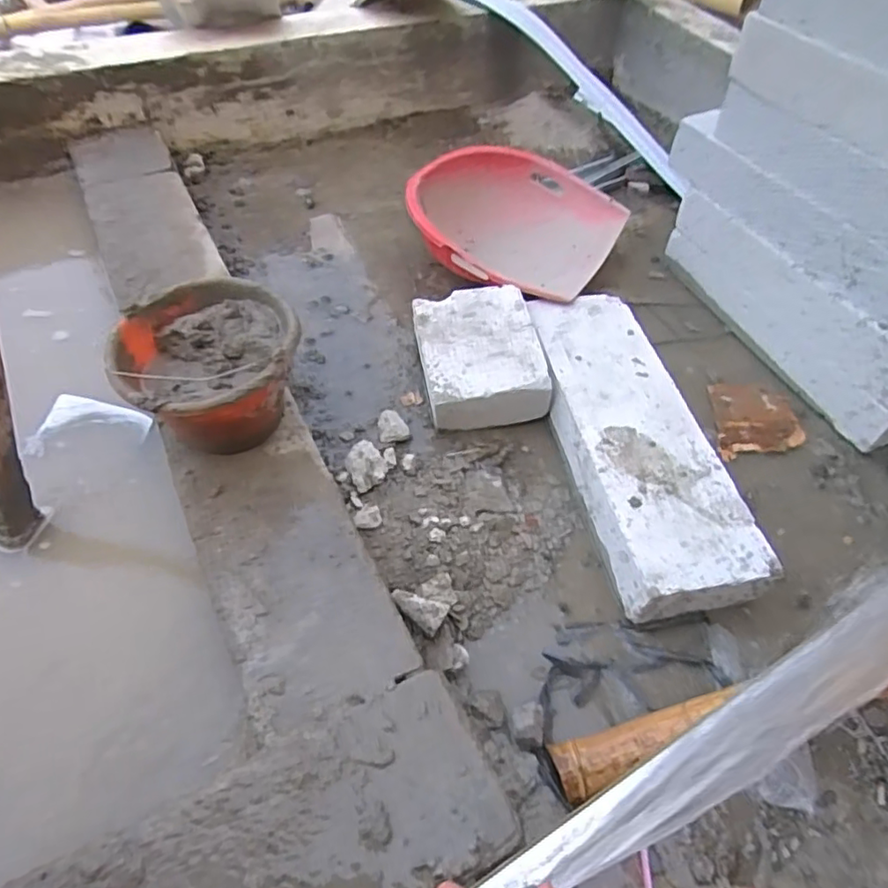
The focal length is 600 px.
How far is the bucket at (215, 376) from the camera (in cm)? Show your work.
Opposite edges: (105, 351), (296, 351)
Real span ≈ 26.4 cm
Span in the image = 296 − 105 = 191 px
Depth = focal length × real span ÷ span in the image = 600 × 26.4 ÷ 191 = 82.9 cm
